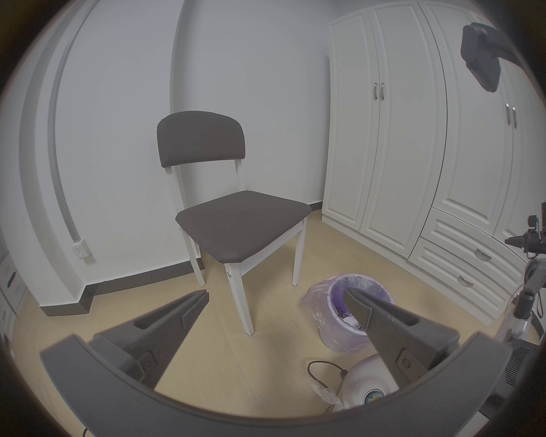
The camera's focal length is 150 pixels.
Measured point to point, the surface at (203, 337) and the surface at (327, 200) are 48.5 in apart.
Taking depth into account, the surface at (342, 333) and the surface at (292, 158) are 45.8 in apart.
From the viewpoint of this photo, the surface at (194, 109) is 26.5 in away.
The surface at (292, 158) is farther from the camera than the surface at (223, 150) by 23.0 in.
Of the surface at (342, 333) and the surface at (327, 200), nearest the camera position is the surface at (342, 333).
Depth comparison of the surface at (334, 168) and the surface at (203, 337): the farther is the surface at (334, 168).
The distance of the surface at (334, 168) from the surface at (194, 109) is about 41.0 in.
